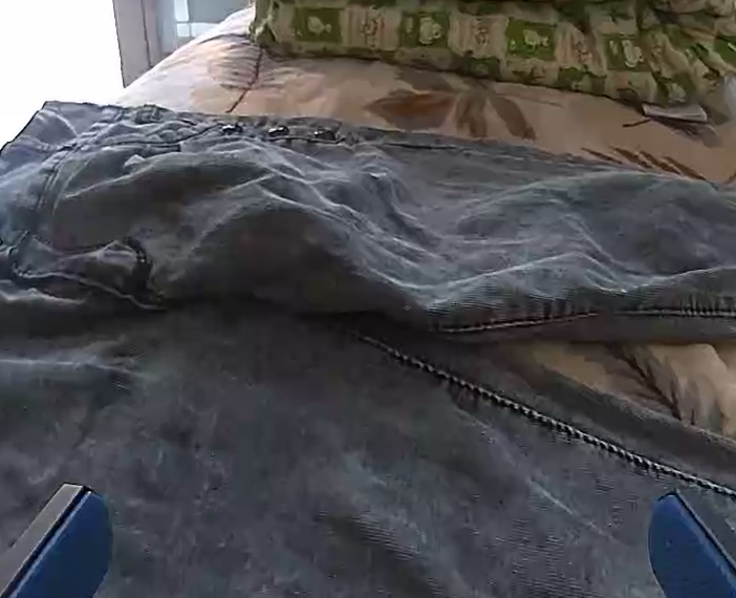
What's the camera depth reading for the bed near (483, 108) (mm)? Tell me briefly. Depth: 525mm.
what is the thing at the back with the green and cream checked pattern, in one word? pillow
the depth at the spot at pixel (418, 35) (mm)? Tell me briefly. 564mm.
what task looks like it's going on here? probably folding a pair of pants
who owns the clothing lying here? can't tell from the photo
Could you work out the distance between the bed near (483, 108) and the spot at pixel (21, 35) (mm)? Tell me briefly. About 2084mm.
